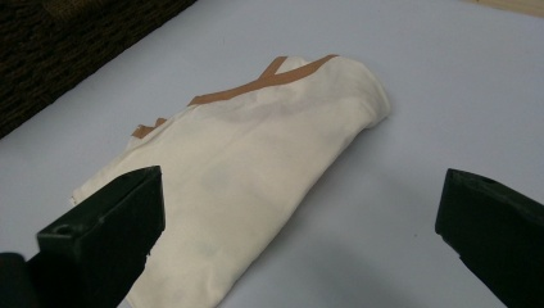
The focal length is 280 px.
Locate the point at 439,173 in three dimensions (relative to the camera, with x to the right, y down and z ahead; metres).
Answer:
(0.115, 0.013, 0.189)

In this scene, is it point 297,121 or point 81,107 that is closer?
point 297,121

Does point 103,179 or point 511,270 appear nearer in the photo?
point 511,270

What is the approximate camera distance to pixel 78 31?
0.288m

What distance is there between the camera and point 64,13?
0.887 feet

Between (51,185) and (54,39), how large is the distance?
0.149 metres

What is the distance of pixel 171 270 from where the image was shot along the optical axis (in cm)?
18.0

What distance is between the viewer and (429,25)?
26.8cm

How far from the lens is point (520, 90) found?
0.211m

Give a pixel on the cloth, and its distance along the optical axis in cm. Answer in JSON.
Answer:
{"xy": [257, 146], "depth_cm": 20.9}

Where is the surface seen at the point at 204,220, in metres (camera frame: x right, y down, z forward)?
(-0.046, 0.045, 0.191)

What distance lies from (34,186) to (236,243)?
20.2 centimetres

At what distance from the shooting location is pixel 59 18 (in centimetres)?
26.9

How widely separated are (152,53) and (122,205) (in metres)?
0.304

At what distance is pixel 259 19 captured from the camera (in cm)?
32.1

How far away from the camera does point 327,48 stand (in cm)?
27.6

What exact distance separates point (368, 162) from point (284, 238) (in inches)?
3.23

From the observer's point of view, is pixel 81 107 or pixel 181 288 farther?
pixel 81 107
